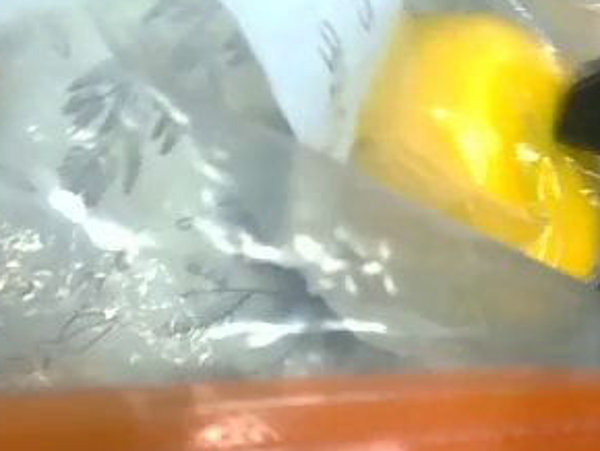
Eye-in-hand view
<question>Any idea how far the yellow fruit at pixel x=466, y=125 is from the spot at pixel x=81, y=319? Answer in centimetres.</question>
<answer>8.4</answer>
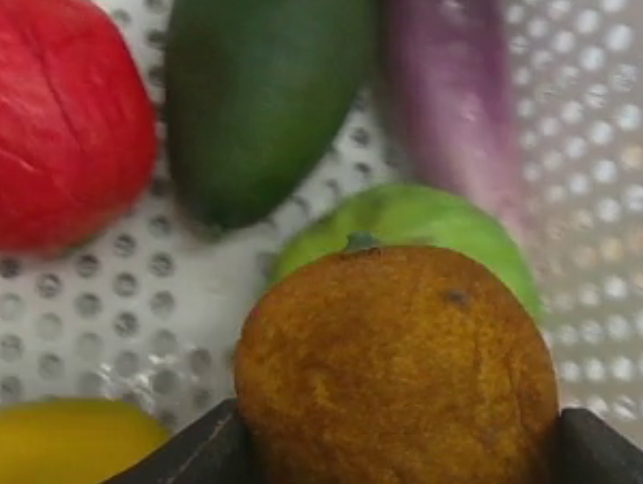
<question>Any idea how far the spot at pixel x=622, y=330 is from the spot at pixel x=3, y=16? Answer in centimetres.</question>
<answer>17.5</answer>
